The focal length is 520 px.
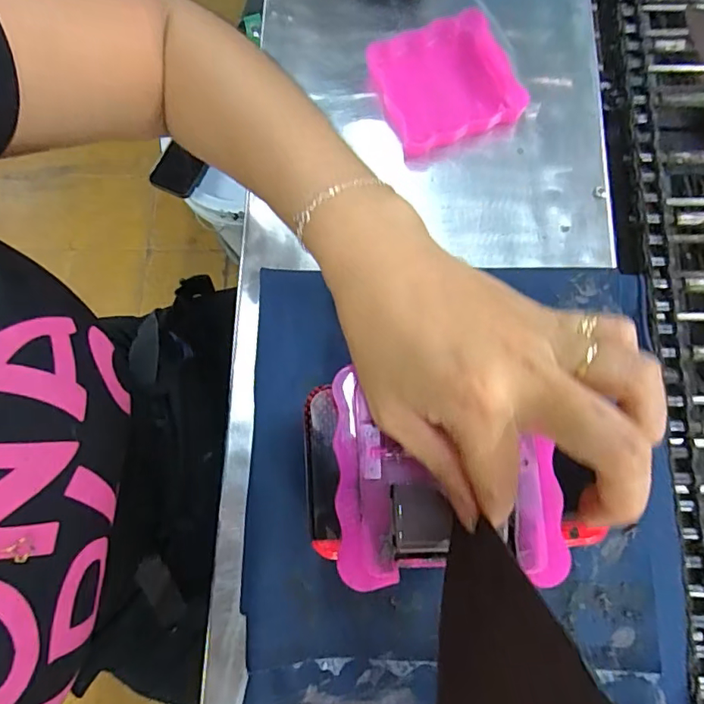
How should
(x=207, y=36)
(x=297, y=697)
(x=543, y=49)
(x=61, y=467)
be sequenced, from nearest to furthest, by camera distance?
(x=61, y=467)
(x=207, y=36)
(x=297, y=697)
(x=543, y=49)

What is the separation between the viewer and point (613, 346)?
0.603 feet

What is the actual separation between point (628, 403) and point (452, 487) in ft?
0.24

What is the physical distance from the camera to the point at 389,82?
17.59 inches

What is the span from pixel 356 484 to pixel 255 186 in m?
0.17

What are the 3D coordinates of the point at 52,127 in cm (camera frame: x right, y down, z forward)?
(-16.0, -12.0, 27.1)

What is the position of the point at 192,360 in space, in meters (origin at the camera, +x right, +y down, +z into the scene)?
(-0.142, 0.007, 0.460)

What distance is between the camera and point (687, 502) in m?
0.39

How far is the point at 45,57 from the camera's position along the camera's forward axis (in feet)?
0.79

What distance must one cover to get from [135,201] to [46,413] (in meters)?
1.19

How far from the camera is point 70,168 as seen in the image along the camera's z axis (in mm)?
1256

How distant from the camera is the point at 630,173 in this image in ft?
1.48

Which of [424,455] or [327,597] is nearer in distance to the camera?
[424,455]

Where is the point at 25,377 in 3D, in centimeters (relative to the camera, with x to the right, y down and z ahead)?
(-13.4, 1.0, 21.0)

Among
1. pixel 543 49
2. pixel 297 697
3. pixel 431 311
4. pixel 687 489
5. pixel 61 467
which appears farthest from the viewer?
pixel 543 49

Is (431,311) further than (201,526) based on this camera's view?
No

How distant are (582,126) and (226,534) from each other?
437 mm

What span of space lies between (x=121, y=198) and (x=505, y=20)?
107.2 cm

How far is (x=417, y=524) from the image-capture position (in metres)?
0.25

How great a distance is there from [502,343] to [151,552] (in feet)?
1.07

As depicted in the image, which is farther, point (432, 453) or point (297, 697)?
point (297, 697)

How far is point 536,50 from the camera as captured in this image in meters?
0.46

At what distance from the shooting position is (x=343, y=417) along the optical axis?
264mm
